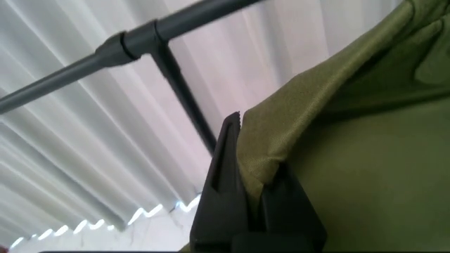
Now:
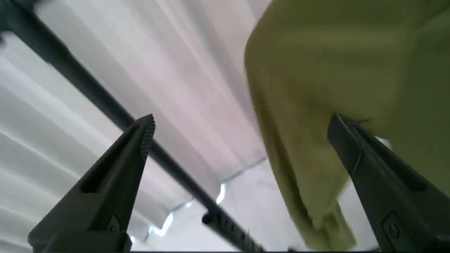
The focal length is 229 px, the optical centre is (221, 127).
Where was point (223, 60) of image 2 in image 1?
[286, 70]
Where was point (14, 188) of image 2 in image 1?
[84, 138]
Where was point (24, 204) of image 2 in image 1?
[87, 152]
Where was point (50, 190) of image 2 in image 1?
[109, 147]
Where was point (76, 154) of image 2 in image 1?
[136, 123]
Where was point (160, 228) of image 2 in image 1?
[187, 205]
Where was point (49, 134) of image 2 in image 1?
[119, 101]
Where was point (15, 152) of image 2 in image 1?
[91, 110]
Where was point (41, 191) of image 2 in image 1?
[102, 146]
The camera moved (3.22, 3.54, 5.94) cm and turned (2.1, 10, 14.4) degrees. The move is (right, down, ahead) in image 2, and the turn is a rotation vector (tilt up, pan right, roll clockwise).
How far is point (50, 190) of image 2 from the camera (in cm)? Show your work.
In image 1: (109, 147)
Lens distortion: small
Without the rotation = (109, 147) rotated by (-2.1, -10, -14.4) degrees = (65, 194)
Shift in x = 65 - 50 = 15 px
Pixels from centre = 65 - 221 = -156 px
Depth = (focal length * move right - pixels from centre * move ahead) / shift = (229 * 3.22 - (-156) * 5.94) / 15 = (737.38 - (-926.64)) / 15 = 1664.02 / 15 = 110.9 cm
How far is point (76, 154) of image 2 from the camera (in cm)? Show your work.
In image 1: (136, 123)
Lens distortion: small
Without the rotation = (136, 123) rotated by (-2.1, -10, -14.4) degrees = (90, 160)
Shift in x = 90 - 76 = 14 px
Pixels from centre = 90 - 221 = -131 px
Depth = (focal length * move right - pixels from centre * move ahead) / shift = (229 * 3.22 - (-131) * 5.94) / 14 = (737.38 - (-778.14)) / 14 = 1515.52 / 14 = 108.3 cm
